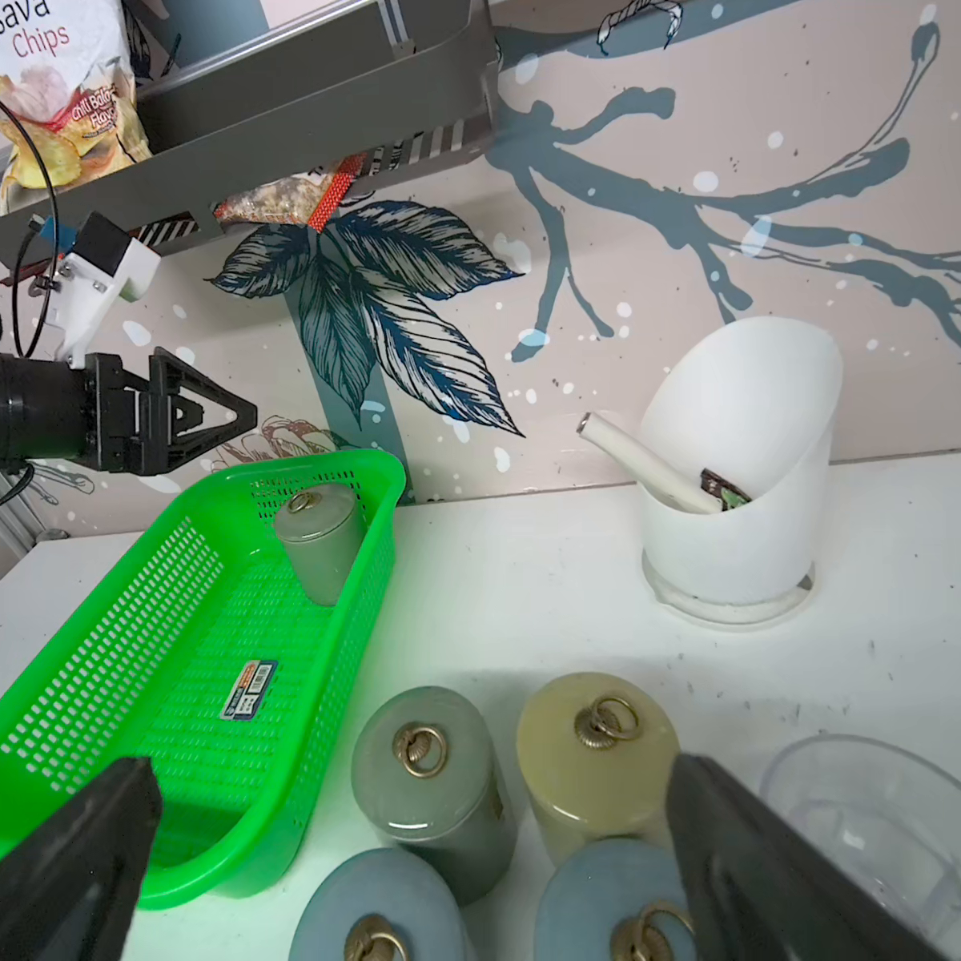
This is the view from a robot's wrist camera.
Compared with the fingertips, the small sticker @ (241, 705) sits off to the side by 0.144 metres to the left.
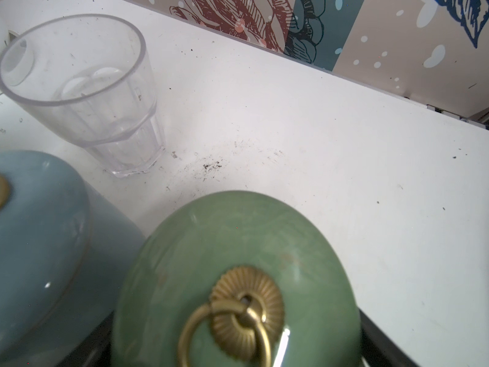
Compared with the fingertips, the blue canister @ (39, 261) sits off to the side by 0.070 metres to the left.
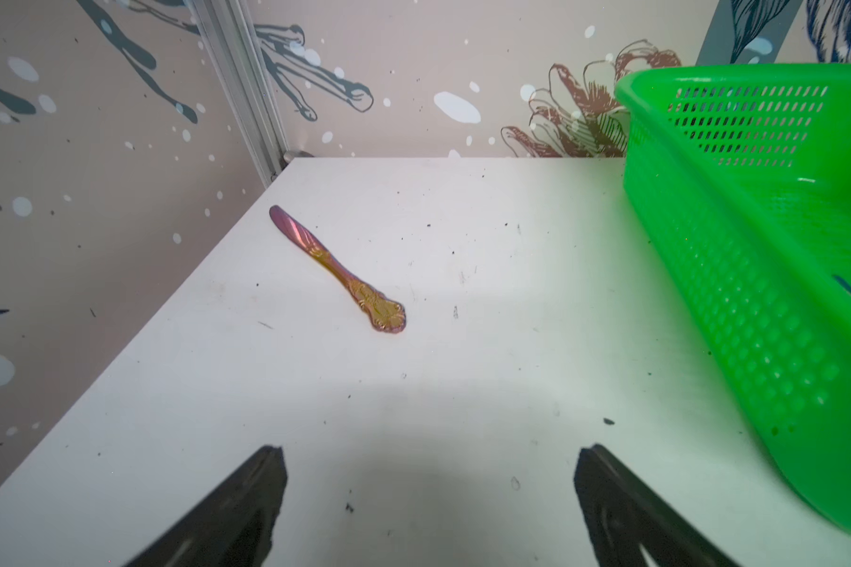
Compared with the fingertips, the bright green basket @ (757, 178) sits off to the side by 0.340 metres to the right.
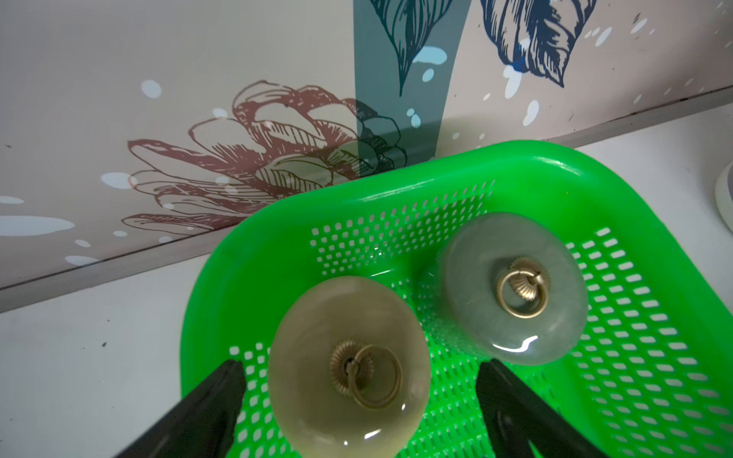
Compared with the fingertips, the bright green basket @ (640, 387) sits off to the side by 0.172 metres to the right.
